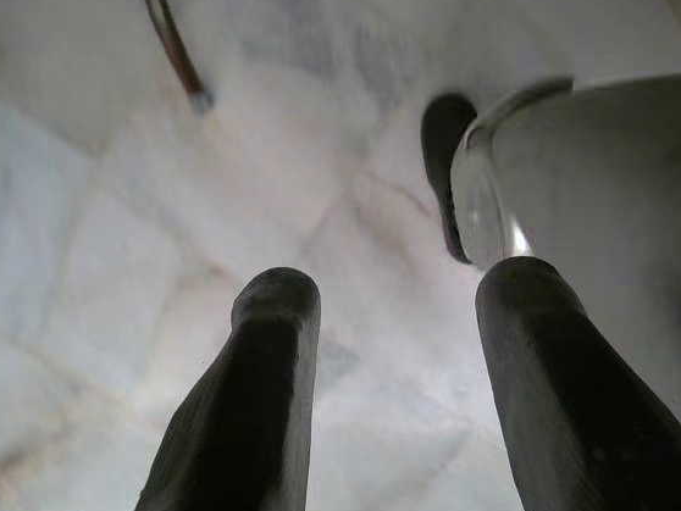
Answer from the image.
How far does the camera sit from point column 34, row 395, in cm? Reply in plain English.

Point column 34, row 395 sits about 69.0 centimeters away.

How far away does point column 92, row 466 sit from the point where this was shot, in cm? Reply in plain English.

It's 70.1 centimeters away.

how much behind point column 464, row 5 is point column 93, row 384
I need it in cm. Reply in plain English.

13.3 centimeters more distance.

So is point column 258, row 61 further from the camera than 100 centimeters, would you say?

no

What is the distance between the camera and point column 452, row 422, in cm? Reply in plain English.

Approximately 62.3 centimeters.

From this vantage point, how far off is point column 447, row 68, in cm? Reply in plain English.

That's 55.7 centimeters.

